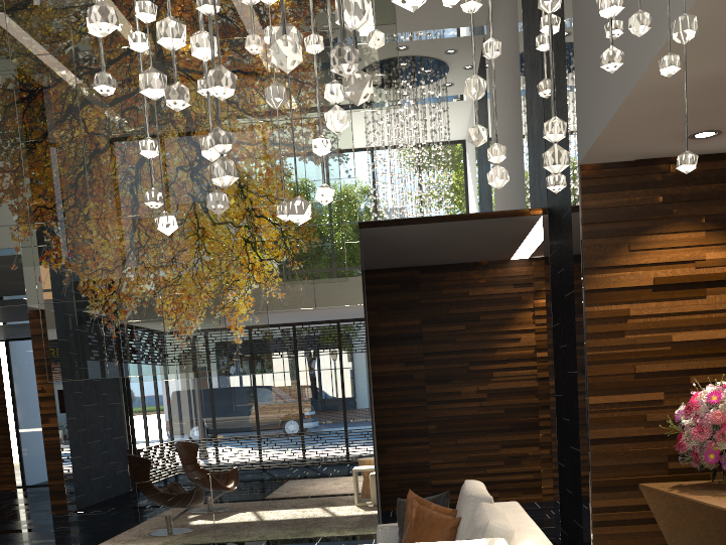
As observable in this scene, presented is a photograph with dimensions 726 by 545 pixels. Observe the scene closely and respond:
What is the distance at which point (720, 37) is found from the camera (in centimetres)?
393

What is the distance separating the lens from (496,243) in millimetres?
8975

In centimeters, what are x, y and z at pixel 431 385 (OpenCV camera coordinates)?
(79, 128, 1009)

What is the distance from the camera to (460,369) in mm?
10097

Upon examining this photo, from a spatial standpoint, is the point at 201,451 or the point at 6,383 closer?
the point at 201,451

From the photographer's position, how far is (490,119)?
742cm

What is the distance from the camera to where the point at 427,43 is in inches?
296

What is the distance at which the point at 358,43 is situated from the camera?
757 centimetres

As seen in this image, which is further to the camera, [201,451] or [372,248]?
[372,248]

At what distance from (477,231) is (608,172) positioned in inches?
93.2

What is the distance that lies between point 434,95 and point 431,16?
0.59 m

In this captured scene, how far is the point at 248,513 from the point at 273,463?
0.48m

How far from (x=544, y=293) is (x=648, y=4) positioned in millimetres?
6141

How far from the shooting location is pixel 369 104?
7.50 metres

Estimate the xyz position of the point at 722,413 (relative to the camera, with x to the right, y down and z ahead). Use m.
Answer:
(2.00, 0.76, 4.75)

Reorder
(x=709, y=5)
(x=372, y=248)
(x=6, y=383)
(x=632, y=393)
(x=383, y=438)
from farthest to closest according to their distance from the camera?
(x=6, y=383) > (x=383, y=438) > (x=372, y=248) > (x=632, y=393) > (x=709, y=5)

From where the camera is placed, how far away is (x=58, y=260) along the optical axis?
657cm

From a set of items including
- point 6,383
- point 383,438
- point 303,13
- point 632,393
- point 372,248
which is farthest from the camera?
point 6,383

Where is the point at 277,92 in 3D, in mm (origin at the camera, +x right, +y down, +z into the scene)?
(-166, -337, 1847)

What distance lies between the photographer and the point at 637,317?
19.0 ft

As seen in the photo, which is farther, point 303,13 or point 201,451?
point 201,451

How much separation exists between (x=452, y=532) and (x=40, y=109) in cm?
430

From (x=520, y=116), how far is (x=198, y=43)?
6006 mm
